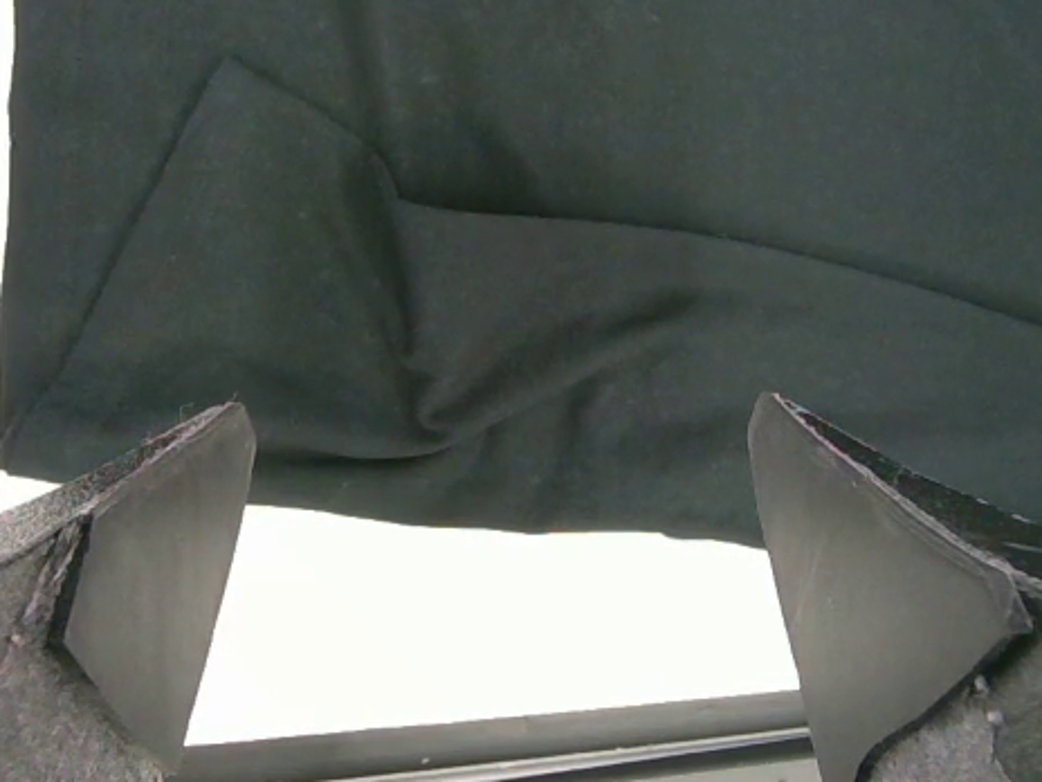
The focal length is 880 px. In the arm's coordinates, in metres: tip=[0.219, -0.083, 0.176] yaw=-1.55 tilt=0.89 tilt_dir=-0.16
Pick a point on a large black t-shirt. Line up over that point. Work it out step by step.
Large black t-shirt: at (486, 126)
Going straight down, the gripper lands at: (399, 363)
Error right in the image ≈ 0.031 m
Error up in the image ≈ 0.084 m
Image right, in the arm's axes = (cos(yaw), sin(yaw)) = (cos(-1.55), sin(-1.55)) = (0.021, -1.000)
Image up, in the arm's axes = (-sin(yaw), cos(yaw)) = (1.000, 0.021)
Move = error right · image right + error up · image up = 0.031 · (0.021, -1.000) + 0.084 · (1.000, 0.021) = (0.085, -0.029) m
New position = tip + move = (0.219, -0.083) + (0.085, -0.029) = (0.304, -0.112) m
Distance to move = √(0.085² + (-0.029)²) = 0.090 m
Lined up before the move (within 0.02 m)? 0.090 ≥ 0.02, so no
